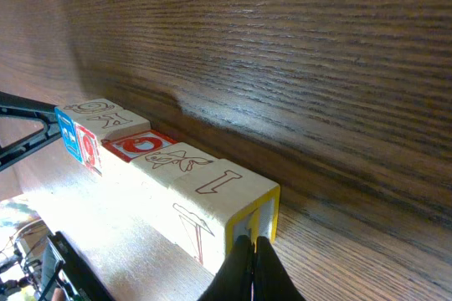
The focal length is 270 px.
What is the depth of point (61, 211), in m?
0.441
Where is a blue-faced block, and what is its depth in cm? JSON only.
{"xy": [66, 124], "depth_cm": 16.1}
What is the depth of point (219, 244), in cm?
8.9
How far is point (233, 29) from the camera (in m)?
0.095
